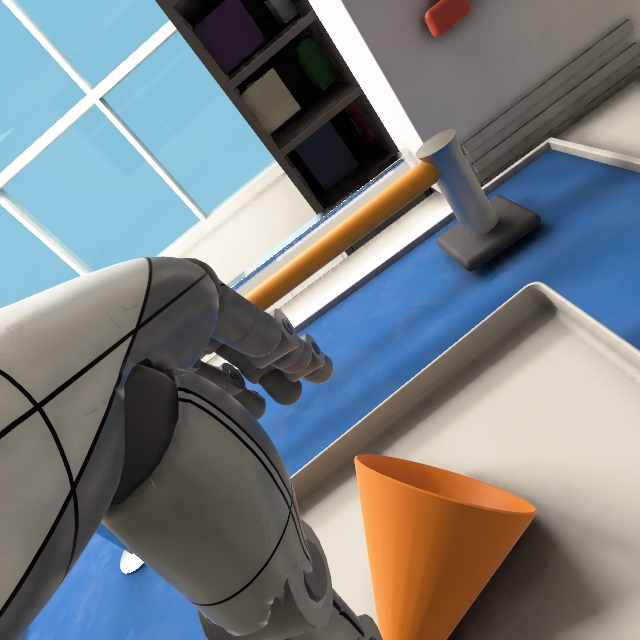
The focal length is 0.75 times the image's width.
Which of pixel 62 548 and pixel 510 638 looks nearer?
pixel 62 548

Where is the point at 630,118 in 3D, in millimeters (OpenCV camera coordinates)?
(360, -234, 566)

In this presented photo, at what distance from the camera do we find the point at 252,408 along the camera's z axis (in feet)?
0.729

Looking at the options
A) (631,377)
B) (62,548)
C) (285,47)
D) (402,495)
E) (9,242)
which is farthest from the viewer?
(9,242)

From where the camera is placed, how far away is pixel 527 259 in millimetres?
482

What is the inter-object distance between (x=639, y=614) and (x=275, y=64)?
9.539 ft

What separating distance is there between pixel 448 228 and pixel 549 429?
1.201 ft

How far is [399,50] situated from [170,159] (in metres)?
2.925

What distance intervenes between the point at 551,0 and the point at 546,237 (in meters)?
0.302

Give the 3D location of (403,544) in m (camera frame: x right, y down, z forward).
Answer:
(0.041, 0.110, 0.239)

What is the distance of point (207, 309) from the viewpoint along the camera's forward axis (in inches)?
4.67

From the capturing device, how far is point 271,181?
3.013 metres

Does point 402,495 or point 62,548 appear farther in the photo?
point 402,495

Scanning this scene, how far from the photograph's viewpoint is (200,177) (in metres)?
3.269

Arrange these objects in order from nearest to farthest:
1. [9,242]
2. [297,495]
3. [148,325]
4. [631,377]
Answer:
1. [148,325]
2. [631,377]
3. [297,495]
4. [9,242]

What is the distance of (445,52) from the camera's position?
0.574 m

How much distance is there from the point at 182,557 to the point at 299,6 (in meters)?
2.378

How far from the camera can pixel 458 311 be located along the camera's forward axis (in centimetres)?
49.0

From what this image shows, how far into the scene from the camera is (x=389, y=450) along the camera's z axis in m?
0.374

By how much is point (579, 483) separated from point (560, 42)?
0.552m

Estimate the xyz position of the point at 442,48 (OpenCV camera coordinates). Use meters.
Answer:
(0.143, -0.318, 0.572)

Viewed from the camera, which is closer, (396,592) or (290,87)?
(396,592)

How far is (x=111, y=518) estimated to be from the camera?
0.082 metres
